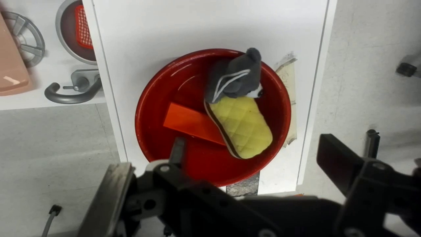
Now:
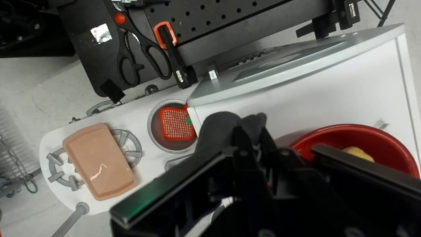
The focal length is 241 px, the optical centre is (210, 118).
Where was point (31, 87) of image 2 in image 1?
out of view
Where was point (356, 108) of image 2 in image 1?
[273, 34]
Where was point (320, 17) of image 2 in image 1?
out of view
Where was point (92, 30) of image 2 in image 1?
out of view
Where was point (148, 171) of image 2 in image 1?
[50, 76]
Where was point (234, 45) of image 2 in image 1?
out of view
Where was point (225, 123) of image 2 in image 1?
moved
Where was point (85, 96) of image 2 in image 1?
out of view
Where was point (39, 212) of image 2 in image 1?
out of view
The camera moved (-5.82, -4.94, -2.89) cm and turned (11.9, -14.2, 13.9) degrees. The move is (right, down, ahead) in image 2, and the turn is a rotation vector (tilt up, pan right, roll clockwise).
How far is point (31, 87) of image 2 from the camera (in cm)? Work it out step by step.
Match in image 1: out of view, so can't triangulate
Estimated depth ≈ 117.5 cm
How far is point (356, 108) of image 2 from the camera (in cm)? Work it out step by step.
Match in image 1: (273, 34)
Lens distortion: small
Corrected for the turn = (273, 34) rotated by (-11.9, 14.2, -13.9) degrees = (319, 62)
Parallax in y = 62 - 108 = -46 px
Pixels from centre = 62 - 118 = -56 px
Depth = (focal length · move down - pixels from centre · move ahead) / parallax = (241 · (-4.94) - (-56) · (-2.89)) / (-46) = (-1190.54 - 161.84) / (-46) = -1352.38 / (-46) = 29.4 cm
